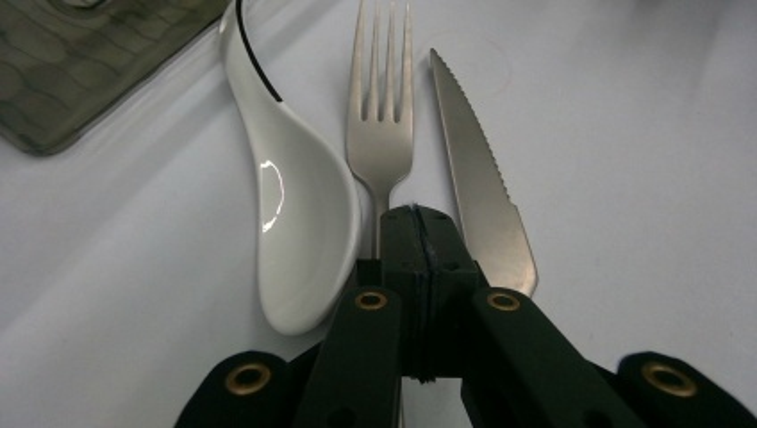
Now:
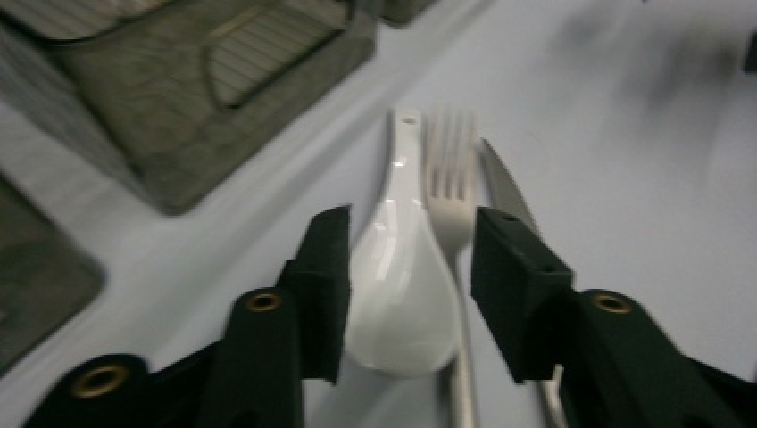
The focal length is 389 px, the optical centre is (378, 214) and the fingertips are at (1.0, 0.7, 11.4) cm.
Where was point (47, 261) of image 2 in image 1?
out of view
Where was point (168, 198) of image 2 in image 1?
[34, 136]
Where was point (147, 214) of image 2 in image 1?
[8, 156]
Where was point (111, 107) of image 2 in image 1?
out of view
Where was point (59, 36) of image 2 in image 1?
out of view
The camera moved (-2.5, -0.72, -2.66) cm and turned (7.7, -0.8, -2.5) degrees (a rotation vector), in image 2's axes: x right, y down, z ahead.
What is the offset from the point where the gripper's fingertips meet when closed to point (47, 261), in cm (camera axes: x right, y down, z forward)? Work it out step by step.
In image 1: out of view, so can't triangulate
Estimated depth ~ 11.4 cm
Right of the camera = (x - centre x) * depth / focal length = (47 - 378) * 11.4 / 389 = -9.7 cm
Down from the camera = (y - centre y) * depth / focal length = (261 - 214) * 11.4 / 389 = 1.4 cm
Offset = (right, down, depth) - fingertips = (-9.7, 1.4, 11.4) - (1.0, 0.7, 11.4) = (-10.7, 0.7, 0.0) cm
Between the fingers? no
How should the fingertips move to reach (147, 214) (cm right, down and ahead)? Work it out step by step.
In image 1: (8, 156)
Lens distortion: small
Without the rotation = (8, 156) rotated by (-7.7, 0.8, 2.5) degrees = (25, 194)
Parallax in x = 25 - 147 = -122 px
Pixels from centre = 25 - 378 = -353 px
Depth = (focal length * move right - pixels from centre * move ahead) / parallax = (389 * (-2.5) - (-353) * (-2.66)) / (-122) = (-972.5 - 938.98) / (-122) = -1911.48 / (-122) = 15.7 cm
Right of the camera = (x - centre x) * depth / focal length = (147 - 378) * 15.7 / 389 = -9.3 cm
Down from the camera = (y - centre y) * depth / focal length = (214 - 214) * 15.7 / 389 = 0.0 cm
Offset = (right, down, depth) - fingertips = (-9.3, 0.0, 15.7) - (1.0, 0.7, 11.4) = (-10.3, -0.7, 4.3) cm
Between the fingers? no
